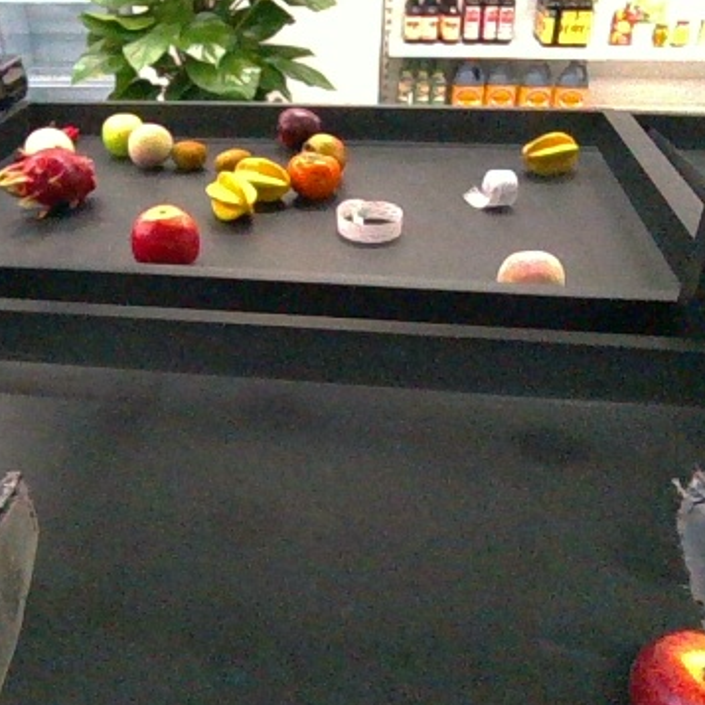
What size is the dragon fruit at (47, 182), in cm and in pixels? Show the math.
Real size ~ 13.7 cm
Opposite edges: (10, 193), (94, 169)
Apparent size = sqrt((94 - 10)**2 + (193 - 169)**2) = 87 px
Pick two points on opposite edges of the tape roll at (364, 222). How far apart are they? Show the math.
Real size ~ 9.2 cm
Opposite edges: (338, 222), (401, 222)
Apparent size = 401 - 338 = 63 px
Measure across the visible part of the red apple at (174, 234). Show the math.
Real size ~ 8.6 cm
Opposite edges: (133, 234), (198, 234)
Apparent size = 198 - 133 = 65 px
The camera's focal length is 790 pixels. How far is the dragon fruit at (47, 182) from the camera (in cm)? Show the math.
Distance = focal length * real size / apparent size = 790 * 13.7 / 87 = 124.4 cm
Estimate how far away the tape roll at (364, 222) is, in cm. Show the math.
Distance = focal length * real size / apparent size = 790 * 9.2 / 63 = 115.4 cm
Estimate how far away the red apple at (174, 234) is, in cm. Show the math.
Distance = focal length * real size / apparent size = 790 * 8.6 / 65 = 104.5 cm
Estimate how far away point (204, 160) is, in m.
1.401
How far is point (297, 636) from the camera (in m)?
0.577
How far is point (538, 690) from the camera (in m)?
0.534
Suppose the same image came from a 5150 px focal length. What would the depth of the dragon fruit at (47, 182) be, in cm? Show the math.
Distance = focal length * real size / apparent size = 5150 * 13.7 / 87 = 811.0 cm
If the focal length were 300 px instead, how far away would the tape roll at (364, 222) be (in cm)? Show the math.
Distance = focal length * real size / apparent size = 300 * 9.2 / 63 = 43.8 cm
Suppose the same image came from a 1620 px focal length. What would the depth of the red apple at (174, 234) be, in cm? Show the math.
Distance = focal length * real size / apparent size = 1620 * 8.6 / 65 = 214.3 cm
